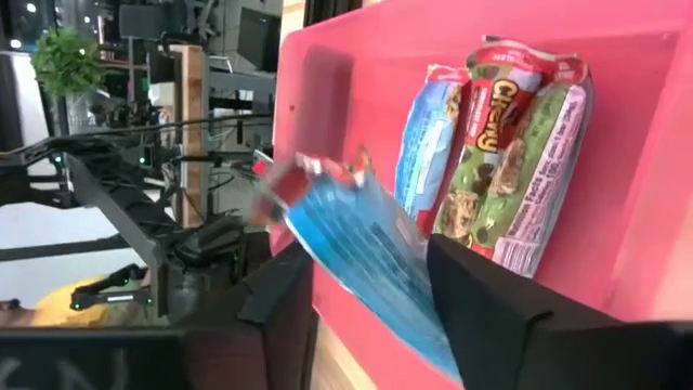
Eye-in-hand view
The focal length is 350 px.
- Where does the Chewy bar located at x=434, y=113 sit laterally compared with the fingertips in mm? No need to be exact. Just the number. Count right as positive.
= 42
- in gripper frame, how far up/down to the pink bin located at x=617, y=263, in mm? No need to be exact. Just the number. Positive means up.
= -22
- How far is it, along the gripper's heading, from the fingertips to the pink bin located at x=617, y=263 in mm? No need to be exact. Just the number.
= 28
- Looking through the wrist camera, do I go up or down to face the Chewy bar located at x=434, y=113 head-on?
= up
